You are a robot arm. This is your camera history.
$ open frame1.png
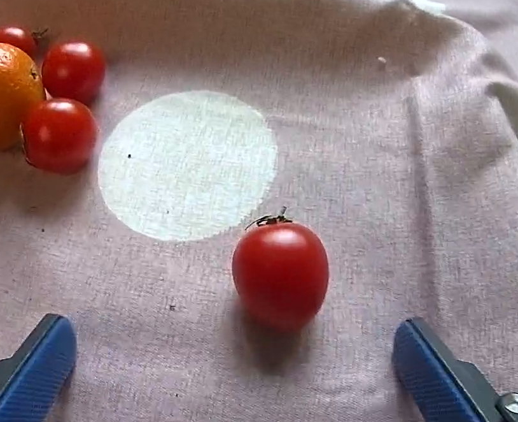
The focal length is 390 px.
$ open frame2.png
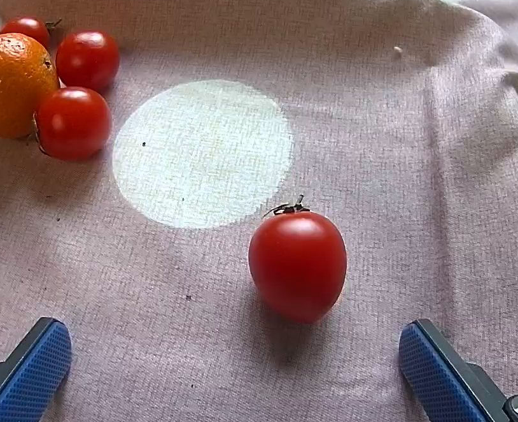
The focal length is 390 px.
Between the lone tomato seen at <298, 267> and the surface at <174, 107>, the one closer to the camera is the lone tomato seen at <298, 267>.
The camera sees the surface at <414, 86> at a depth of 150 millimetres.
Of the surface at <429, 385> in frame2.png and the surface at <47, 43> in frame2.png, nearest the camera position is the surface at <429, 385> in frame2.png.
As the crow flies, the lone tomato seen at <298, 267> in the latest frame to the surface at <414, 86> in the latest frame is 100 millimetres.
